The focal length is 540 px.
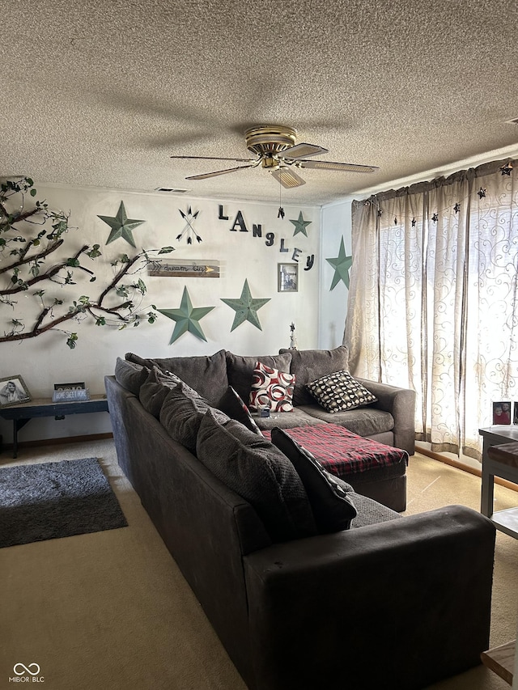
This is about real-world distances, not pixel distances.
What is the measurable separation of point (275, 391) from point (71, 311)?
2051 mm

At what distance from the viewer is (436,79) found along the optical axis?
247cm

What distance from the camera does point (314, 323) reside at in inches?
242

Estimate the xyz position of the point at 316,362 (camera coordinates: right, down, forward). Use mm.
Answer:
(511, 160, 4867)

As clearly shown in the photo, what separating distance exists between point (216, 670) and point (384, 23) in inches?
96.8

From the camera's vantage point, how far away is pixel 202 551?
7.11 feet

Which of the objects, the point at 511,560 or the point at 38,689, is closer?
the point at 38,689

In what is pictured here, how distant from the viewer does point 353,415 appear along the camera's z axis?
432cm

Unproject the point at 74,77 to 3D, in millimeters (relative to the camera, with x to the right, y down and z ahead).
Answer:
(-821, -1189, 2410)

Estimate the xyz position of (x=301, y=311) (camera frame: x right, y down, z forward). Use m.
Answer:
(0.47, -0.38, 6.06)

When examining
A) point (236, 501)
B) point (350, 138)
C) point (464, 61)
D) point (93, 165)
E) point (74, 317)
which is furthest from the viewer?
point (74, 317)

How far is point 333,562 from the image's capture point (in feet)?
5.56

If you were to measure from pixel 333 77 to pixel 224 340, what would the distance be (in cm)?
353

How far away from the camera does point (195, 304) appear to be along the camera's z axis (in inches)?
217

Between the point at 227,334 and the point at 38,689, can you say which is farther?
the point at 227,334

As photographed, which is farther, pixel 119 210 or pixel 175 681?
pixel 119 210

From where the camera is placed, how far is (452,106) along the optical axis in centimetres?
282

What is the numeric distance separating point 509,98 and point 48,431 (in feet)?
14.6

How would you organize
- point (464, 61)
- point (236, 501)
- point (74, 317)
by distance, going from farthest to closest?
point (74, 317), point (464, 61), point (236, 501)

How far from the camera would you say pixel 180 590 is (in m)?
2.57

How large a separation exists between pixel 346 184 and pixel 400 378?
5.93ft

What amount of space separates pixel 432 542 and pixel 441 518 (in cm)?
16

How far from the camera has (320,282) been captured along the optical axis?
6.11 m
